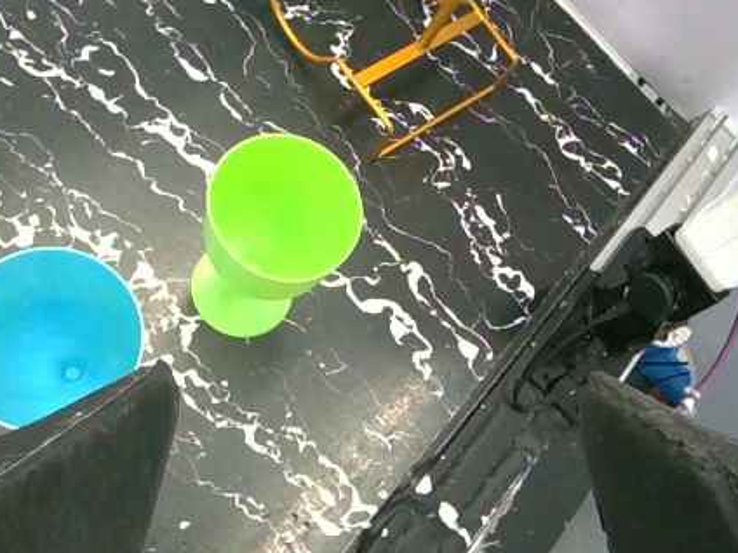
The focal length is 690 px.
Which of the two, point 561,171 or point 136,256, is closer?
point 136,256

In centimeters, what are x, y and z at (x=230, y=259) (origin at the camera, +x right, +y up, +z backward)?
(-7.0, 0.8, -34.9)

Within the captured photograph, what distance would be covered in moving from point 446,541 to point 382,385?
0.13m

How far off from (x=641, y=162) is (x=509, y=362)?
263 millimetres

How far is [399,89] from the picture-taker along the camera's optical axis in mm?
601

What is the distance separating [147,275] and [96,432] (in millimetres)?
397

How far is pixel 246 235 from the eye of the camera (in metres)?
0.42

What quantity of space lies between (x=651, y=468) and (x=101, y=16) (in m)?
0.55

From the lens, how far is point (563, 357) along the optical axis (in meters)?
0.57

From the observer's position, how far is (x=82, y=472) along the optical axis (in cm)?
10.4

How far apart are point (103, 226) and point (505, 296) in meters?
0.32

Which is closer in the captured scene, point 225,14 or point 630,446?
point 630,446

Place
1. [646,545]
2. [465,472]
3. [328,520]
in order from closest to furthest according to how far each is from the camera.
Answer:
[646,545] < [328,520] < [465,472]

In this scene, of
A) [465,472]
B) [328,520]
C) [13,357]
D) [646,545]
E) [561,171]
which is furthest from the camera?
[561,171]

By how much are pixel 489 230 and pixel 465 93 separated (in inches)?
5.19

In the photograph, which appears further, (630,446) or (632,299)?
(632,299)

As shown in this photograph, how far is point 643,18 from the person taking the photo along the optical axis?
69.6 cm

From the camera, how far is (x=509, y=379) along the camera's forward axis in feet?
1.83

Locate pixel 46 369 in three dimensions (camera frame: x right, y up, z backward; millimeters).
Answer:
(-186, -54, -393)

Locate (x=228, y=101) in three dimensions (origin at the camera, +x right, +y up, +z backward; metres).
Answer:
(-0.111, 0.138, -0.546)

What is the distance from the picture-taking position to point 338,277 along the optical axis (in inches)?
21.06

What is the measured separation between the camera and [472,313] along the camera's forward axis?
22.20 inches

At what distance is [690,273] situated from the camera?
1.547 feet
